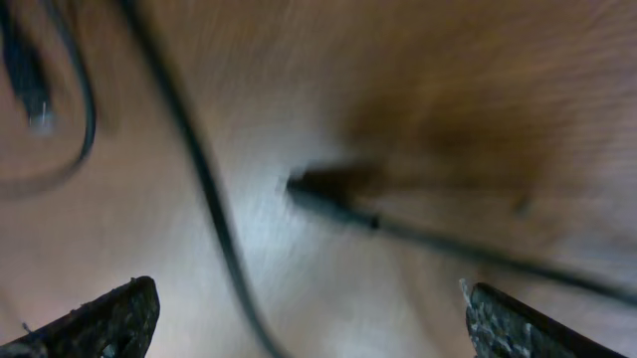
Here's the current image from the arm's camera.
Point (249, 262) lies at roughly 15.3 cm from the camera.
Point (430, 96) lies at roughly 8.4 cm from the camera.
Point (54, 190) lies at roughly 23.0 cm from the camera.
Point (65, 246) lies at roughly 26.7 cm from the camera.
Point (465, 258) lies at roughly 9.8 cm from the camera.
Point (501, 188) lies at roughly 8.5 cm from the camera.
